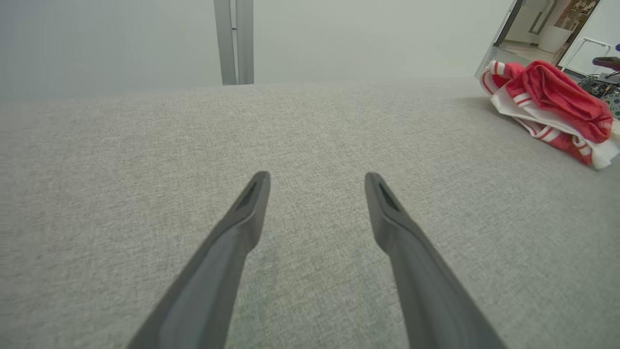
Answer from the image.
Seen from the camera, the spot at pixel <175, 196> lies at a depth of 146 mm.
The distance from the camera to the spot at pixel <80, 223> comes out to 124 mm.
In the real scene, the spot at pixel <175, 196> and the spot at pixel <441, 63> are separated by 1007 mm, point to point.
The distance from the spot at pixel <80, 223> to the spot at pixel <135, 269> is 47 mm.
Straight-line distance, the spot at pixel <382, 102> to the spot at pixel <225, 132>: 204 mm.
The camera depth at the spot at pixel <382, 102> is 309 mm.
